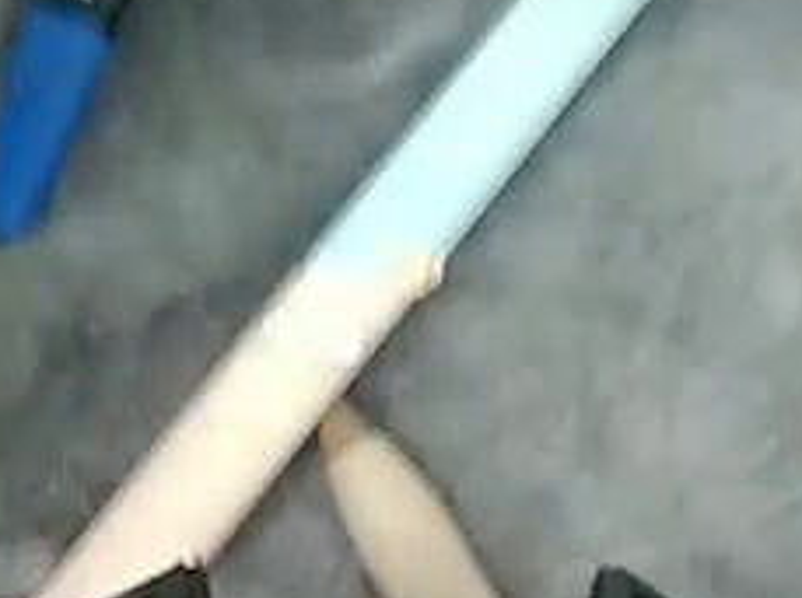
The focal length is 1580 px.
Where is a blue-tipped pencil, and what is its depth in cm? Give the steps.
Position in the image: (408, 229)
Edge pixels: (326, 232), (413, 302)
Size in pixels = √((413 − 326)² + (302 − 232)²) = 112 px
Actual size ≈ 1.3 cm
Depth = focal length × actual size / size in pixels = 1580 × 1.3 / 112 = 18.3 cm
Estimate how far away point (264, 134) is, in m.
0.185
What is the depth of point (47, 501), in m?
0.180
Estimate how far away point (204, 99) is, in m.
0.185
